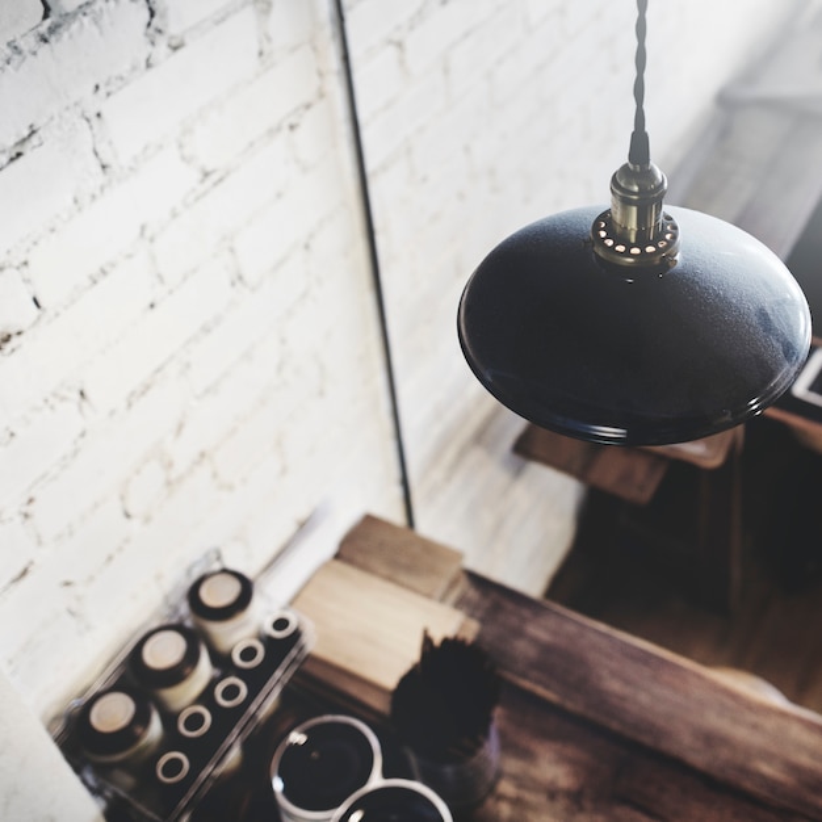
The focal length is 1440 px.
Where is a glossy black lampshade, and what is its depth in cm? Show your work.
Position in the image: (634, 332)
Edges: (458, 324), (808, 338)
Size in the image = √((808 − 458)² + (338 − 324)²) = 350 px
Real size ≈ 25.2 cm
Depth = focal length × real size ÷ size in the image = 1440 × 25.2 ÷ 350 = 103.7 cm
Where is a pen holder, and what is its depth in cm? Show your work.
Position in the image: (451, 720)
Edges: (441, 641), (461, 808)
Size in the image = √((461 − 441)² + (808 − 641)²) = 168 px
Real size ≈ 17.0 cm
Depth = focal length × real size ÷ size in the image = 1440 × 17.0 ÷ 168 = 145.7 cm
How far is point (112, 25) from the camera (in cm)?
124.2
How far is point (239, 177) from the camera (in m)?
1.426
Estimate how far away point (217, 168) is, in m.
1.396
